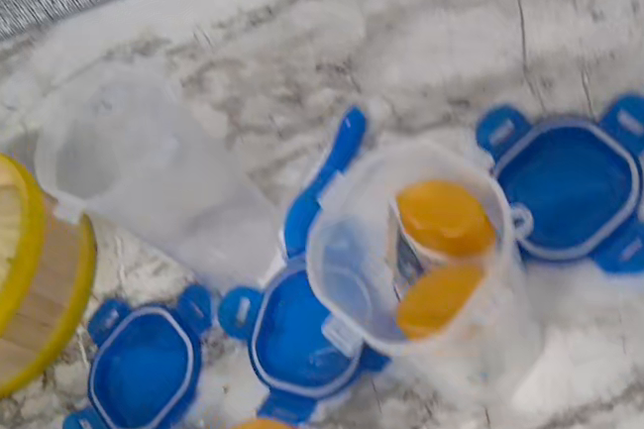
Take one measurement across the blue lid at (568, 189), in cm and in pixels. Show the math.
Real size ≈ 8.5 cm
Endpoints: (568, 115), (569, 261)
Size in pixels = √((569 - 568)² + (261 - 115)²) = 146 px
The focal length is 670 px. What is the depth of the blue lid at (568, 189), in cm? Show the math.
Depth = focal length × real size / size in pixels = 670 × 8.5 / 146 = 39.0 cm
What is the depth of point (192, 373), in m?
0.438
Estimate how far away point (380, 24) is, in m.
0.500
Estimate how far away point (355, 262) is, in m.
0.282
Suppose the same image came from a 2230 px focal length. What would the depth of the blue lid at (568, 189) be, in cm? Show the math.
Depth = focal length × real size / size in pixels = 2230 × 8.5 / 146 = 129.8 cm
